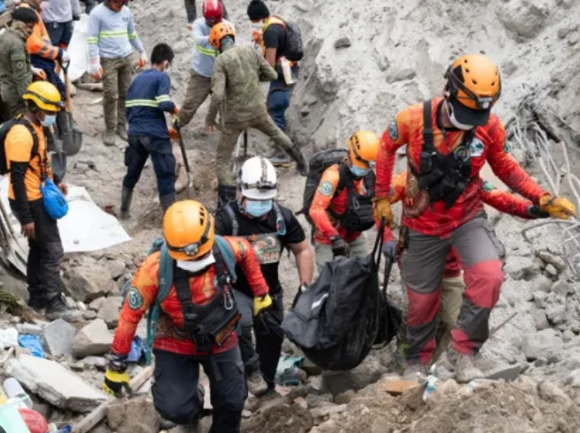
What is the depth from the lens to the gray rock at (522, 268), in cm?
834.4
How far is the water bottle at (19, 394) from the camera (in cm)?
697.7
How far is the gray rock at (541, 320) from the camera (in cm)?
782.4
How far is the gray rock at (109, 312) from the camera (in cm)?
961.7
